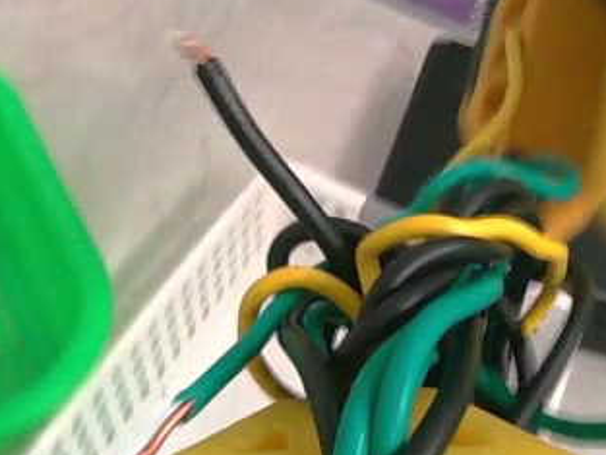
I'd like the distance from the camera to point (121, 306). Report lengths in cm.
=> 50.2 centimetres
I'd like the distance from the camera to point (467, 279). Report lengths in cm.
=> 8.9 centimetres
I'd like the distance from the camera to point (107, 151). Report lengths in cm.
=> 57.5 centimetres
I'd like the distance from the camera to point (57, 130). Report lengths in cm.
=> 58.2 centimetres
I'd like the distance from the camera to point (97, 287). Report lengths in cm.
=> 39.8 centimetres
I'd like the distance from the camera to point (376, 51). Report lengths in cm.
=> 66.8 centimetres
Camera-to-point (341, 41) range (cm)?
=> 67.1 centimetres
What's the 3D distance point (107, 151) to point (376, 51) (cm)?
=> 25.2 centimetres
